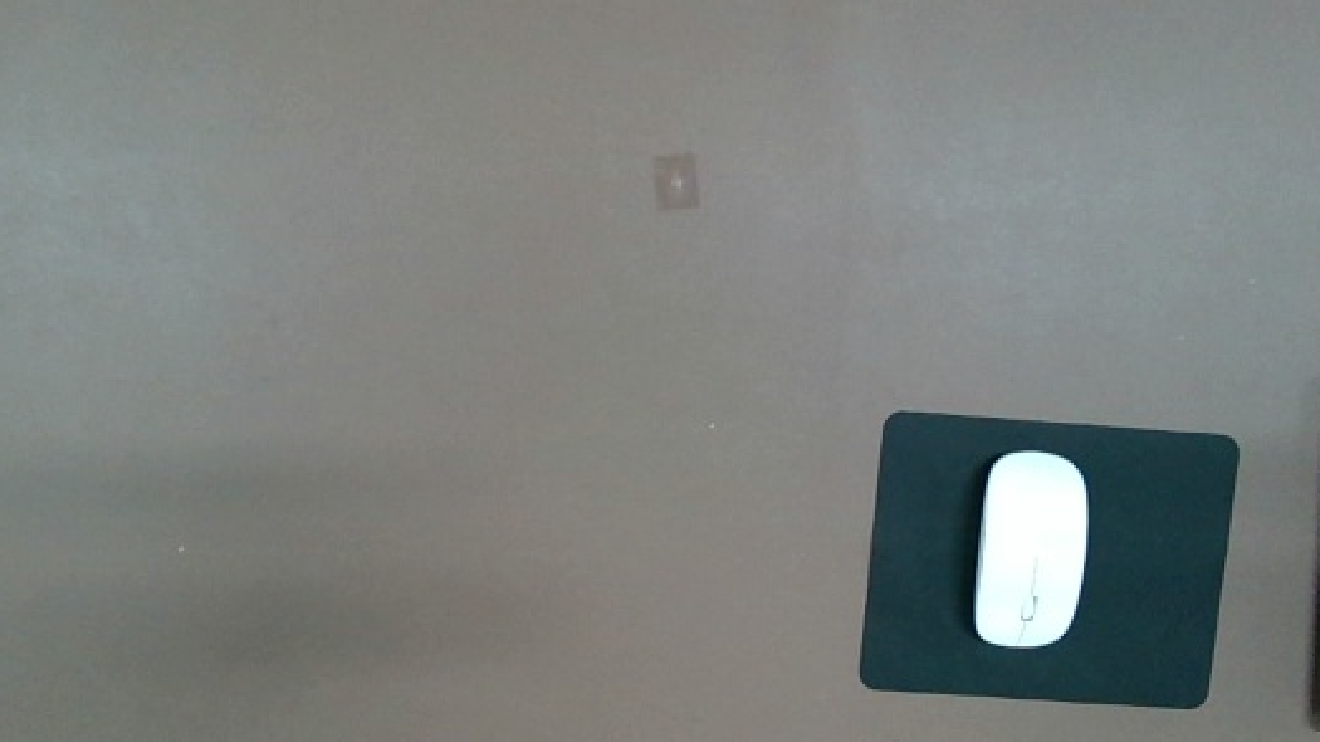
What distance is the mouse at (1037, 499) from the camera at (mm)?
539 mm
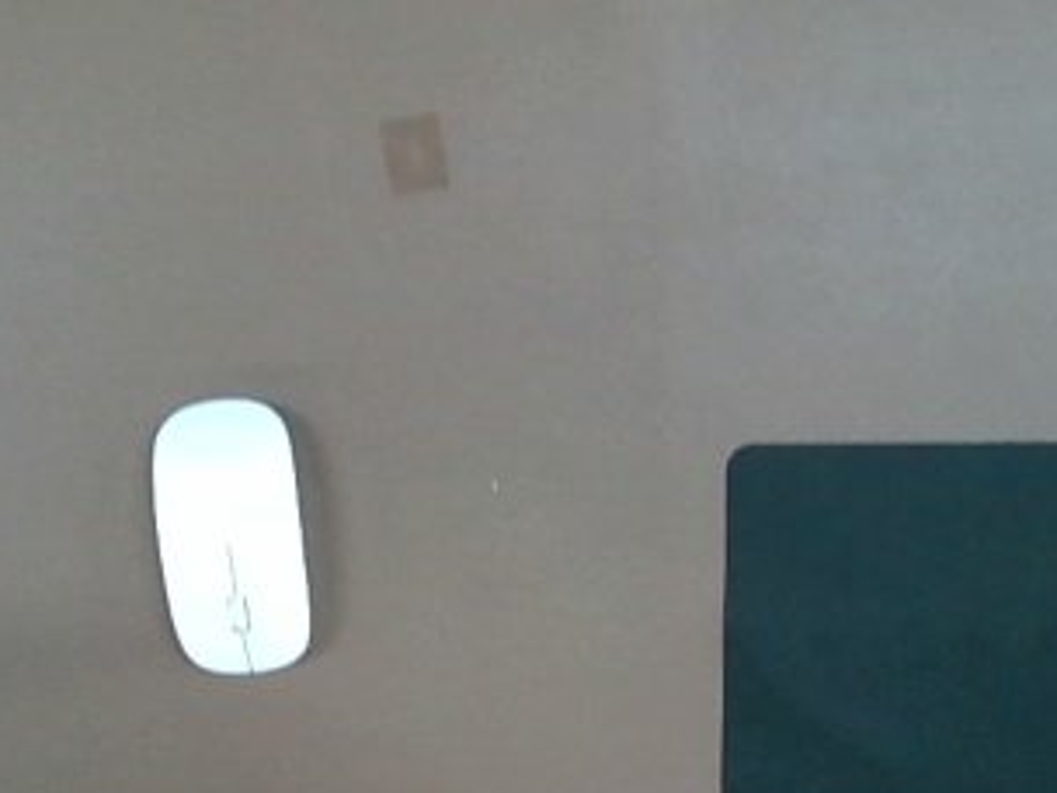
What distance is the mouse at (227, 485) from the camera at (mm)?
549 mm
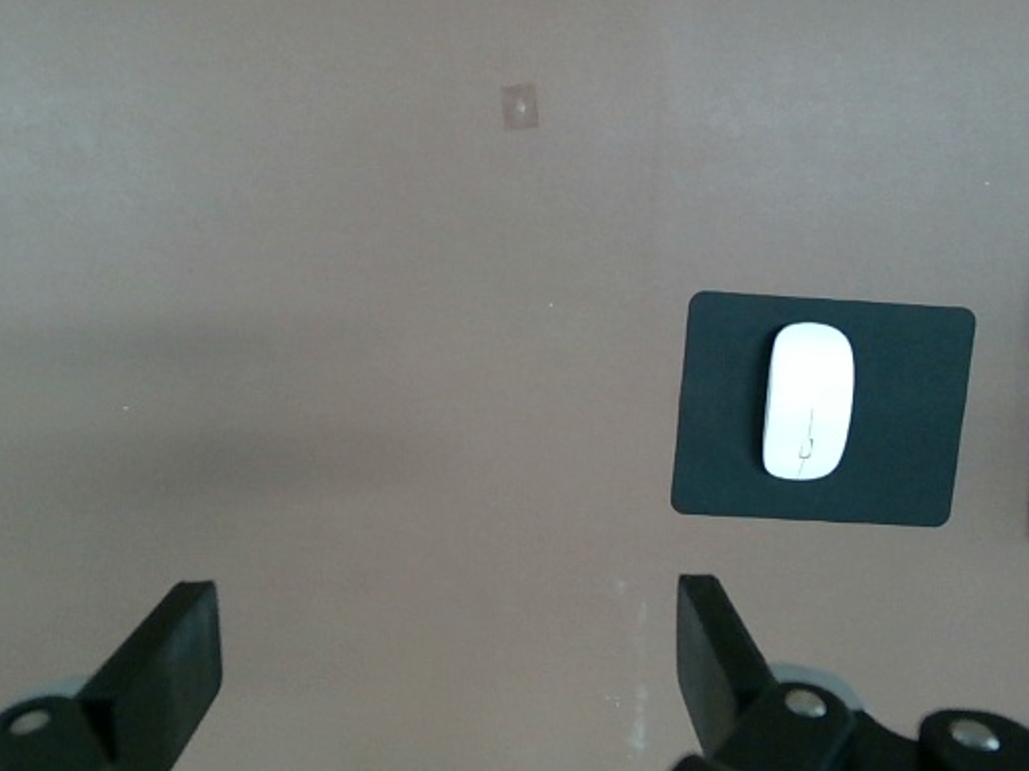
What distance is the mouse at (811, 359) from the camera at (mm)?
534 mm
